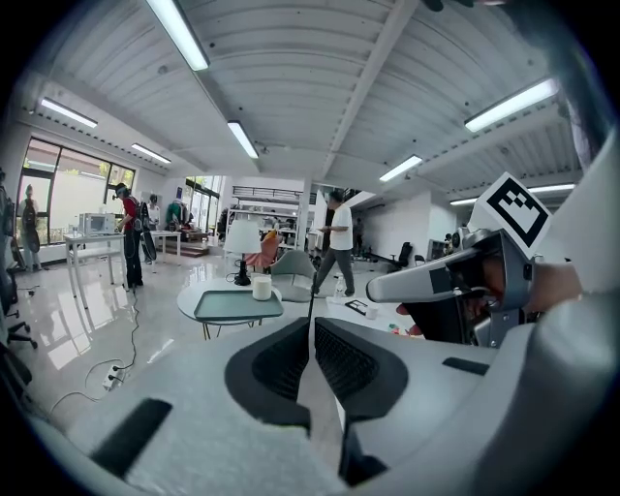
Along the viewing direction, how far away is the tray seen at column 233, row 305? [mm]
535 mm
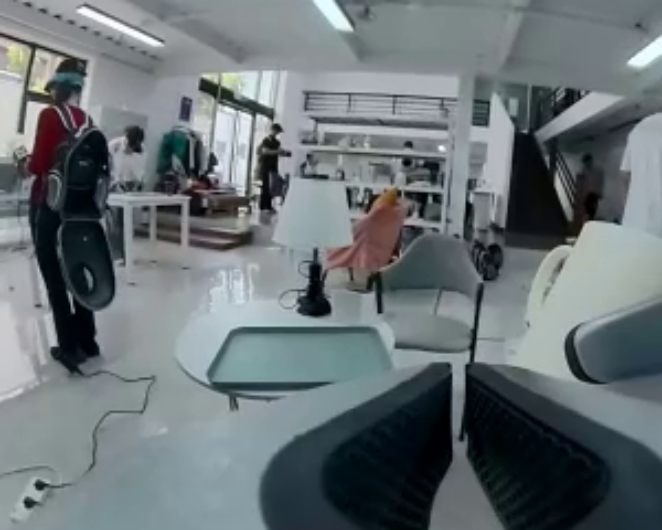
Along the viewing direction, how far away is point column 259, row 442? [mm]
82 mm
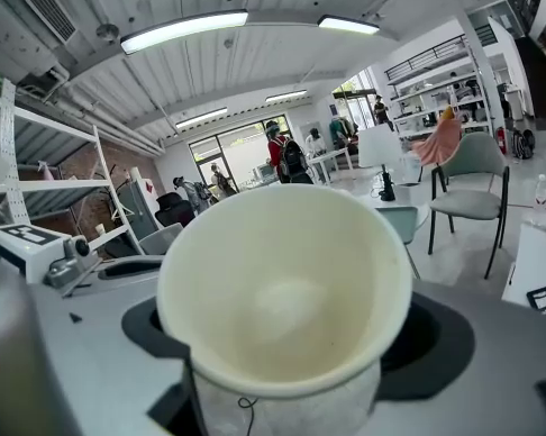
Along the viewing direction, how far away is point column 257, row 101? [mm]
3952 mm
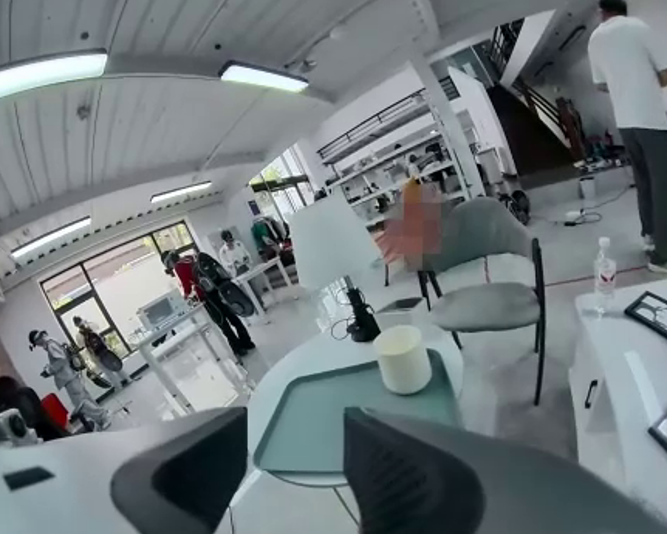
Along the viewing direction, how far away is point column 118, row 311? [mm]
3047 mm
